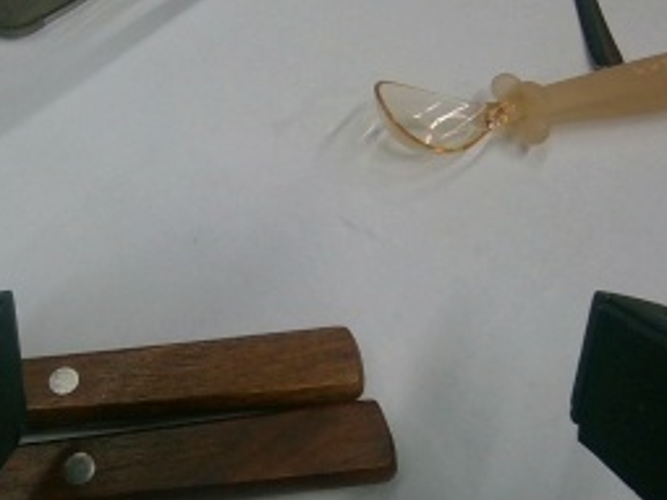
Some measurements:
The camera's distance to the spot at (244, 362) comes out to 5 inches.
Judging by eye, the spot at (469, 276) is 6 inches from the camera.
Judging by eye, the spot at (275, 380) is 5 inches from the camera.
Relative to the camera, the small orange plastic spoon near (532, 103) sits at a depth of 7 inches.
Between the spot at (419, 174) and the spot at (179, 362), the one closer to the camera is the spot at (179, 362).
